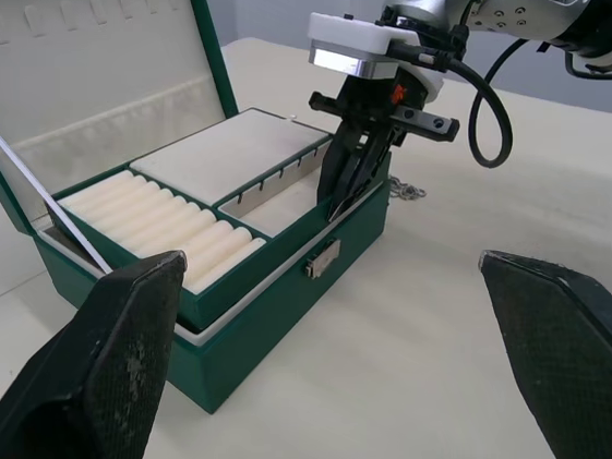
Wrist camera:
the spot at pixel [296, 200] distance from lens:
31.9 centimetres.
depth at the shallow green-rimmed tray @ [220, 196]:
29.5 centimetres.
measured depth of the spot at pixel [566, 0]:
25.8 centimetres.
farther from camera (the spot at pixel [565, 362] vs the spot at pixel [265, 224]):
The spot at pixel [265, 224].
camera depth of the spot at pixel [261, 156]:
33.8 centimetres.
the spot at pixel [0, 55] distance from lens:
27.2 centimetres.
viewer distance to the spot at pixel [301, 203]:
31.4 centimetres.
